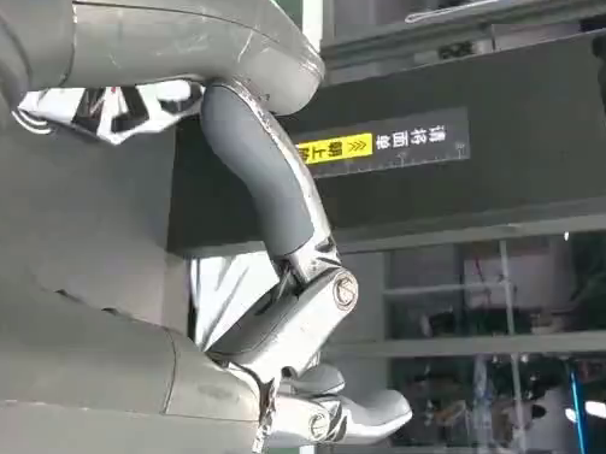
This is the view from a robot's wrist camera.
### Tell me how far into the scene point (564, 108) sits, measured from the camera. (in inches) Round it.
Point (564, 108) sits about 15 inches away.

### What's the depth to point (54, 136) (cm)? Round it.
It's about 41 centimetres away.

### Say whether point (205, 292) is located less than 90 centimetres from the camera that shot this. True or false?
True.

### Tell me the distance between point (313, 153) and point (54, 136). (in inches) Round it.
About 8 inches.

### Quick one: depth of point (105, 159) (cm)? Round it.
I'd say 45 centimetres.

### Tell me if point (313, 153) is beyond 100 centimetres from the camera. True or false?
False.

